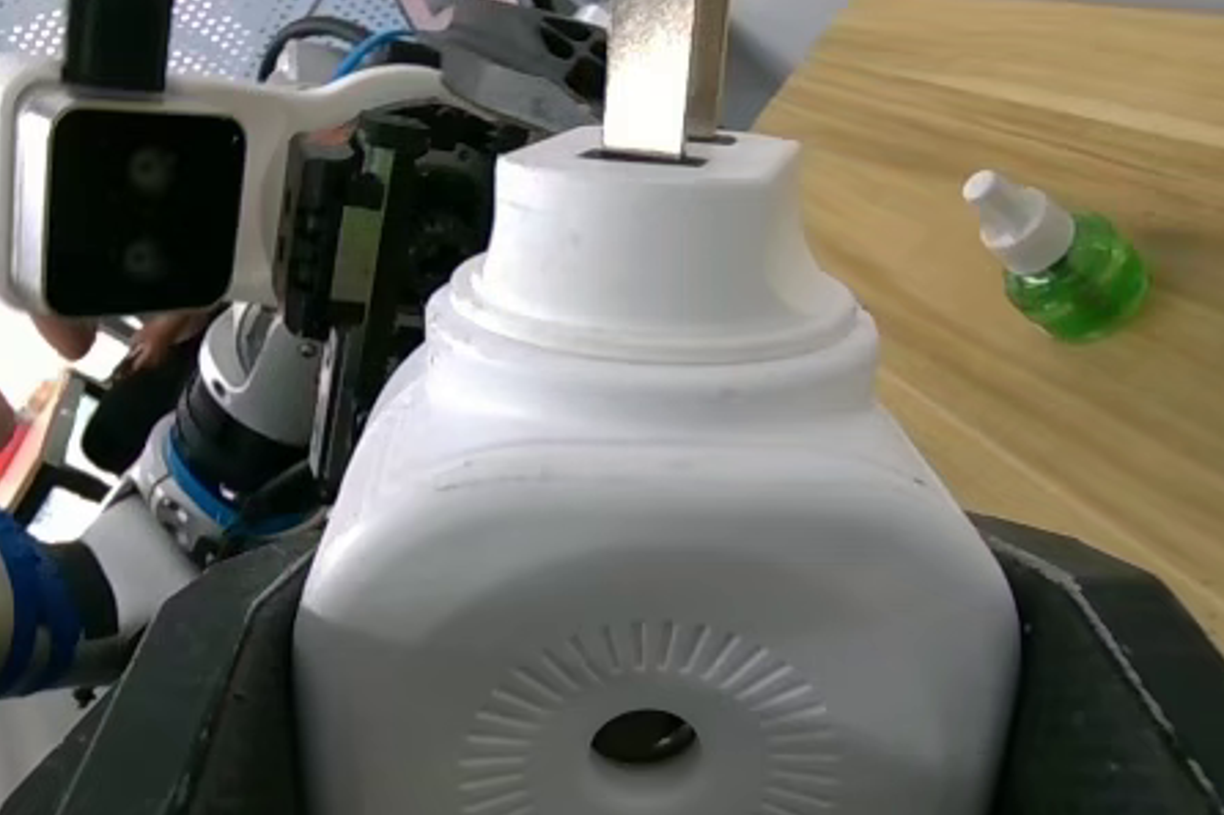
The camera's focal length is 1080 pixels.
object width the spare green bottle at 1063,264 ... 0.04 metres
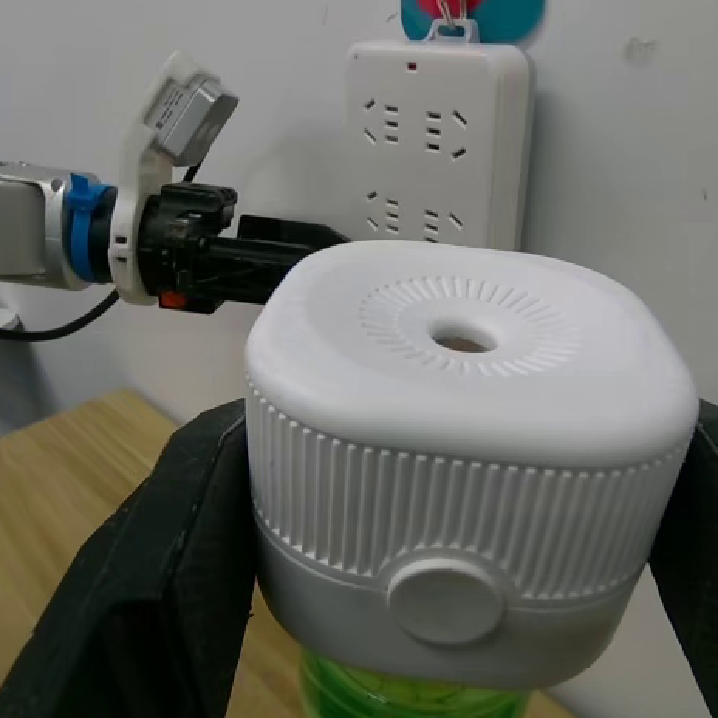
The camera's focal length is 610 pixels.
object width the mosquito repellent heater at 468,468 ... 0.05 metres
